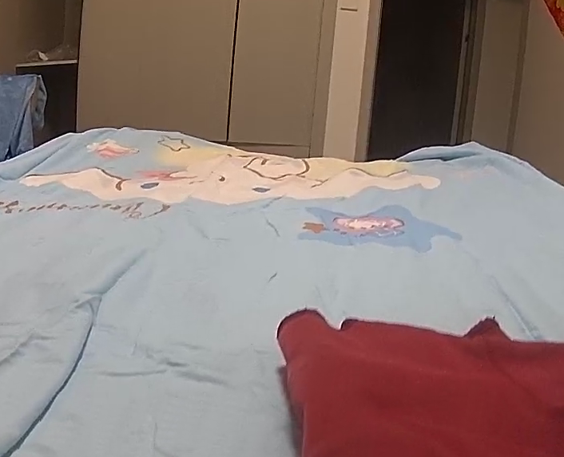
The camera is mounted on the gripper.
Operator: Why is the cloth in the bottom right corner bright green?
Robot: It isn't green; the cloth in that corner is dark red.
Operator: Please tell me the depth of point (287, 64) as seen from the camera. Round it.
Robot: That's 10 ft.
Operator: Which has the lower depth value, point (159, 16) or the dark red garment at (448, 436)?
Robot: It looks like the dark red garment at (448, 436) is nearer.
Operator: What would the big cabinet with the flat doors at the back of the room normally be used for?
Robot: It would normally be used for storing clothes and other household items.
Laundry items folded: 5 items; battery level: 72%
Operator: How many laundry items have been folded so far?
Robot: So far, 5 items have been folded.
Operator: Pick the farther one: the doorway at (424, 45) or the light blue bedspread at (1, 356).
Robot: The doorway is further away.
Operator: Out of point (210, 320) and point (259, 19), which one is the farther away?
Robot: I'd go with point (259, 19).
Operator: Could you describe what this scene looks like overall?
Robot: The view looks across a bed covered with a light blue spread that has a cartoon design on it. A dark red piece of fabric lies in the near right corner. Behind the bed are plain beige-grey cabinet doors and a dark doorway.
